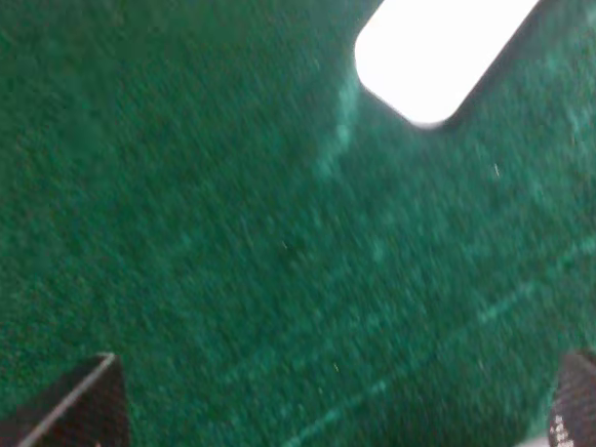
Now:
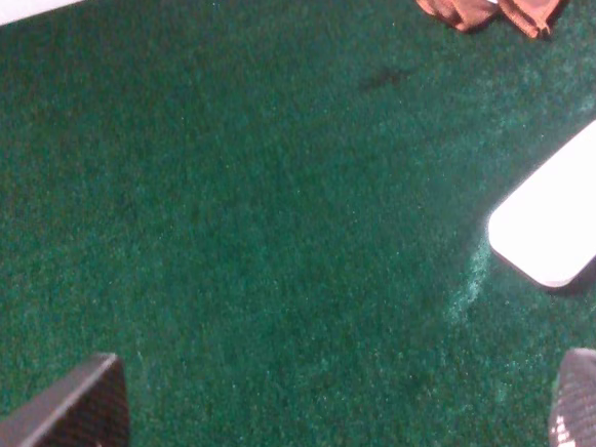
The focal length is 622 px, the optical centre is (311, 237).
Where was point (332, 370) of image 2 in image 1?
[196, 247]
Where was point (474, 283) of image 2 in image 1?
[344, 127]
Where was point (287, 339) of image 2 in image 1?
[137, 217]
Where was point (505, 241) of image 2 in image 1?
[376, 75]
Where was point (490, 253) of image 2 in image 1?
[359, 89]
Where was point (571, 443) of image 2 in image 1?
on the gripper
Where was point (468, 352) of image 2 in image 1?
[342, 208]
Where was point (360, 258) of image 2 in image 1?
[212, 107]
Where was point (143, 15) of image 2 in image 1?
out of view
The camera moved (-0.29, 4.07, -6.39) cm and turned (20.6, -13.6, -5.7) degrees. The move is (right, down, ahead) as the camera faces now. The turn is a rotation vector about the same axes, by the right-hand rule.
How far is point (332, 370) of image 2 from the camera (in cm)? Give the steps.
In image 1: (196, 247)
Lens distortion: small
Without the rotation = (196, 247) rotated by (-20.6, 13.6, 5.7) degrees = (331, 476)
Shift in y = 476 - 370 = 106 px
Pixels from centre = 476 - 237 = 239 px
Depth = (focal length * move down - pixels from centre * move ahead) / shift = (622 * 4.07 - 239 * (-6.39)) / 106 = (2531.54 - (-1527.21)) / 106 = 4058.75 / 106 = 38.3 cm
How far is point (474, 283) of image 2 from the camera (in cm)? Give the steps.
In image 1: (344, 127)
Lens distortion: small
Without the rotation = (344, 127) rotated by (-20.6, 13.6, 5.7) degrees = (498, 366)
Shift in y = 366 - 283 = 83 px
Pixels from centre = 366 - 237 = 129 px
Depth = (focal length * move down - pixels from centre * move ahead) / shift = (622 * 4.07 - 129 * (-6.39)) / 83 = (2531.54 - (-824.31)) / 83 = 3355.85 / 83 = 40.4 cm
